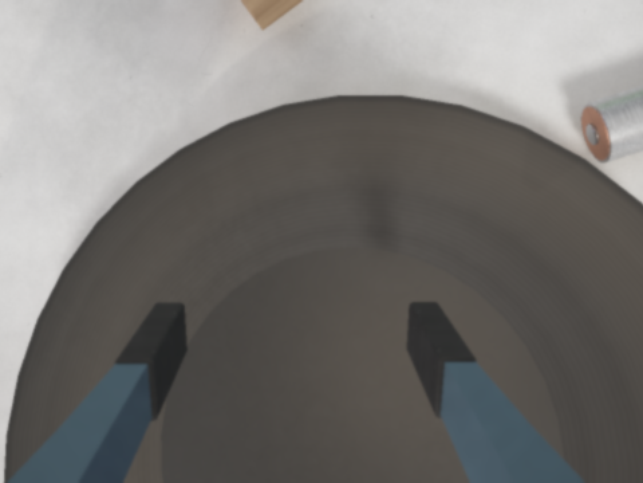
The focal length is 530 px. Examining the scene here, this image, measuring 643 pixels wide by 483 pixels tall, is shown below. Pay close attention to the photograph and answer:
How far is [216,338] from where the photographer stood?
199 millimetres

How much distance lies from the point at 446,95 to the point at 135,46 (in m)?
0.141

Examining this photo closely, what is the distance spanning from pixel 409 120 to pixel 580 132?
6.3cm

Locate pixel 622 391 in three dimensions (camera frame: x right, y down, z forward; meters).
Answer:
(0.092, 0.046, 0.163)

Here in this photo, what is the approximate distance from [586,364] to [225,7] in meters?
0.200

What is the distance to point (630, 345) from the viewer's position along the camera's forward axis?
0.162m

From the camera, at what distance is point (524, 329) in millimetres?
177

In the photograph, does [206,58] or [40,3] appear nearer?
[206,58]

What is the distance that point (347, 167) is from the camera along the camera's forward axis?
0.191m

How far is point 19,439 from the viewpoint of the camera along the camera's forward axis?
0.621 ft

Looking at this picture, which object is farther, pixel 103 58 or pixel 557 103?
pixel 103 58

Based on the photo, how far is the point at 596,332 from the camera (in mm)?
167

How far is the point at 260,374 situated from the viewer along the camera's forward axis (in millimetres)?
193

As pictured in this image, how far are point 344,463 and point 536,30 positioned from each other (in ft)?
0.571

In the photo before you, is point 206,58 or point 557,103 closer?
point 557,103

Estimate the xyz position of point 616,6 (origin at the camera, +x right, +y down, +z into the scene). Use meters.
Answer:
(0.109, -0.087, 0.196)

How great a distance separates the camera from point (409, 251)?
0.190 metres
